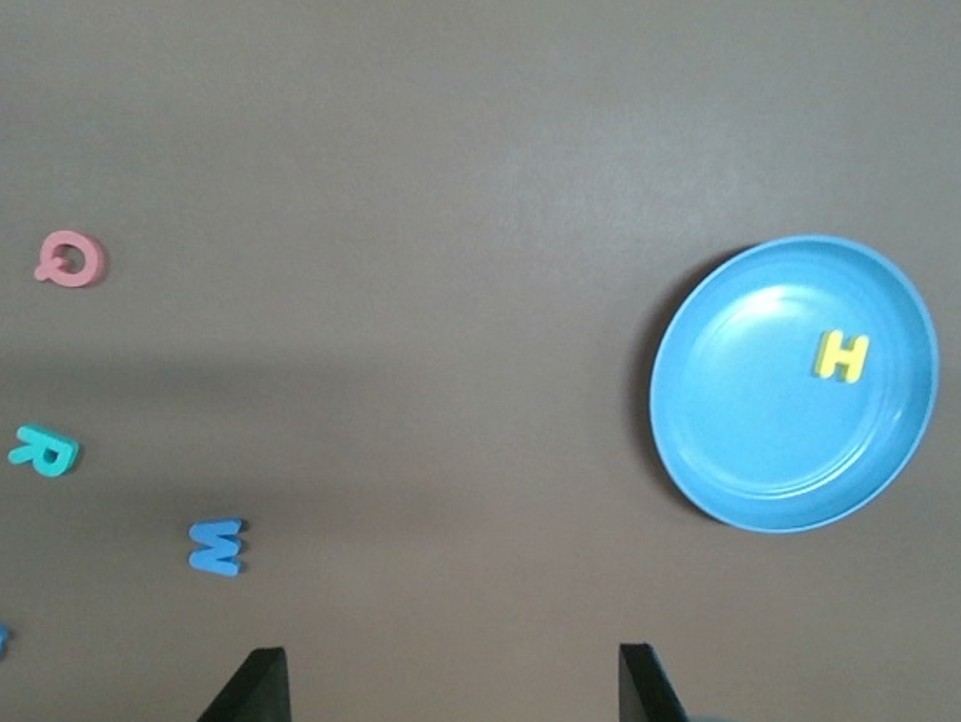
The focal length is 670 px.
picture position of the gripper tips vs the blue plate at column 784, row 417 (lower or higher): lower
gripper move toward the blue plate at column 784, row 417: right 0.211 meters, up 0.026 meters, forward 0.300 meters
